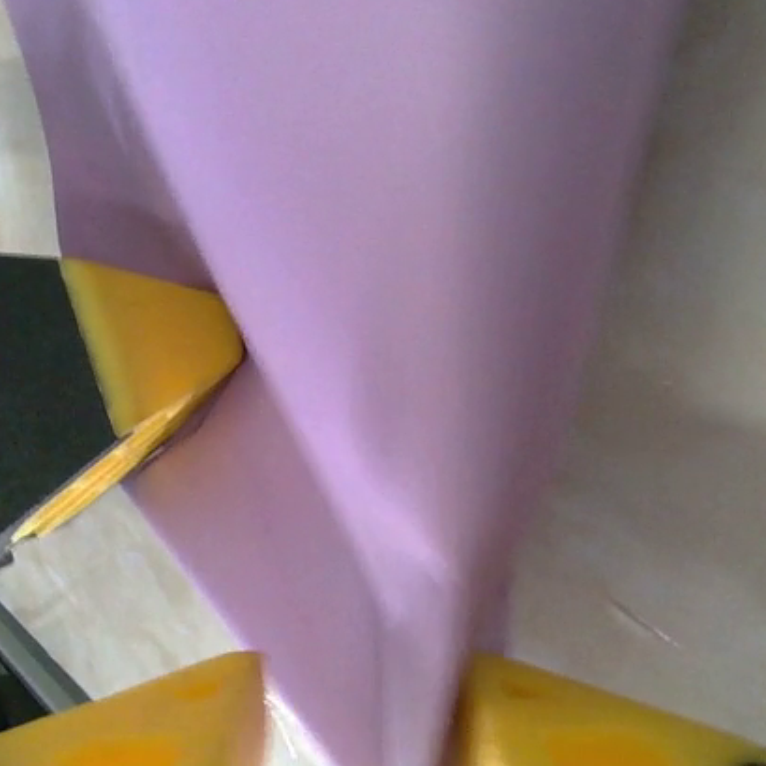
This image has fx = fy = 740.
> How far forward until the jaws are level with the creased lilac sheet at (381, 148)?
about 5.7 centimetres
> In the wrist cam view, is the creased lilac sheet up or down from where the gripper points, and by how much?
5.9 centimetres up
